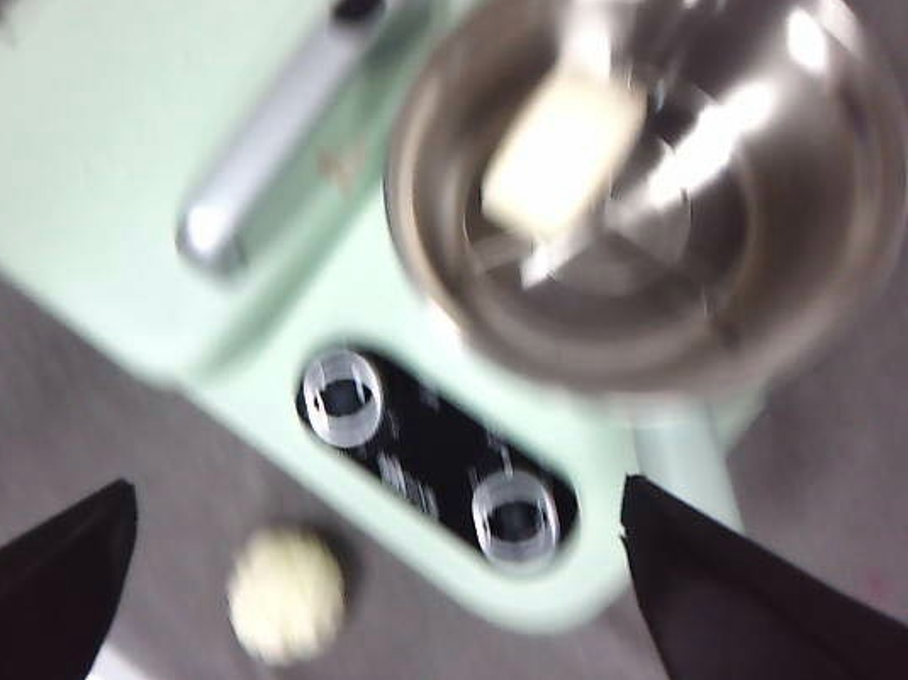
<question>How far is the pale round blob beyond where the jaws currently end, along the gripper axis? No need to be exact.</question>
<answer>The gripper's remaining advance to be level with the pale round blob is 18 cm.</answer>
<question>Work out how far left or right the pale round blob is from the claw. No need to be exact.</question>
<answer>Compared with the fingertips, the pale round blob sits off to the side by 4 cm to the left.</answer>
